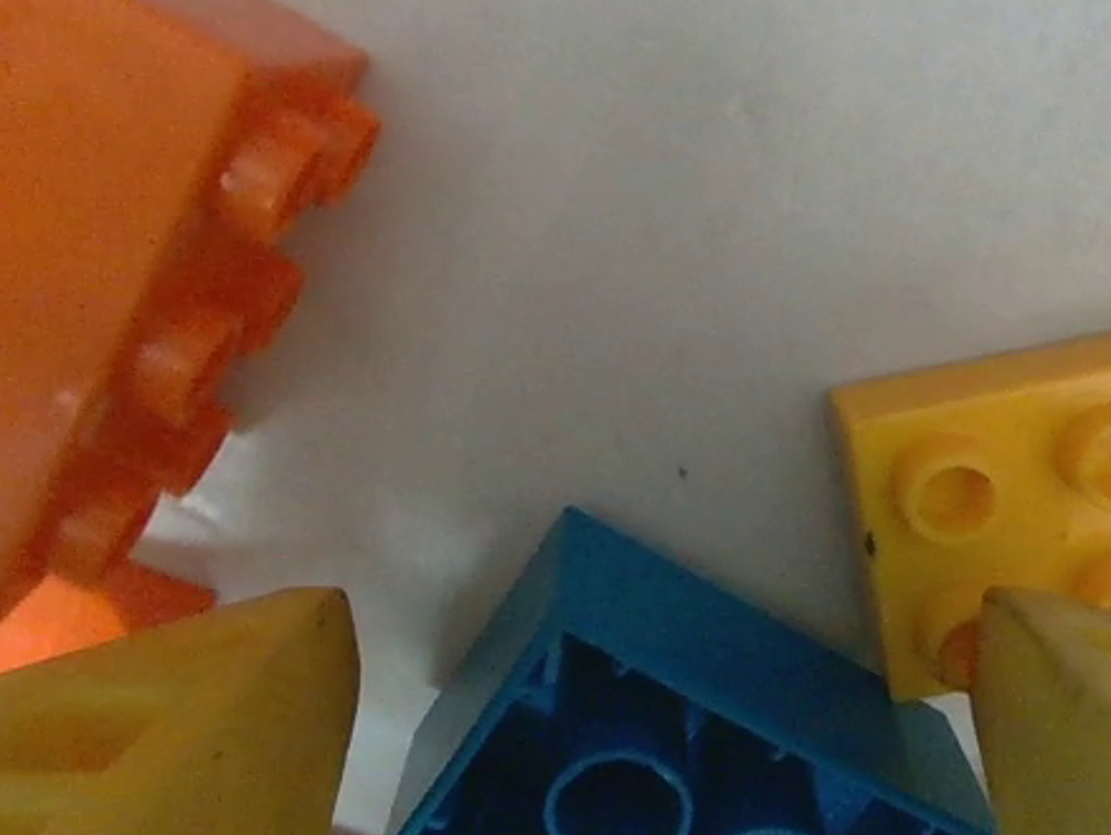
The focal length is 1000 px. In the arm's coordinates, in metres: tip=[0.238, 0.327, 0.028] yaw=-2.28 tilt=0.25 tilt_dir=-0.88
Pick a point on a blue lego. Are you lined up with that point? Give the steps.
Blue lego: at (637, 734)
Going straight down, the gripper lands at: (666, 640)
Offset right in the picture: about -0.002 m
Offset up in the picture: about -0.005 m
Picture right, in the arm's axes = (cos(yaw), sin(yaw)) = (cos(-2.28), sin(-2.28)) = (-0.651, -0.759)
Picture up, in the arm's axes = (-sin(yaw), cos(yaw)) = (0.759, -0.651)
Move = offset right * picture right + offset up * picture up = -0.002 * (-0.651, -0.759) + (-0.005) * (0.759, -0.651) = (-0.002, 0.005) m
Target = tip + move = (0.238, 0.327) + (-0.002, 0.005) = (0.236, 0.332) m
Length of the move = sqrt((-0.002)^2 + 0.005^2) = 0.005 m
Lined up (within 0.02 m)? 0.005 < 0.02, so yes
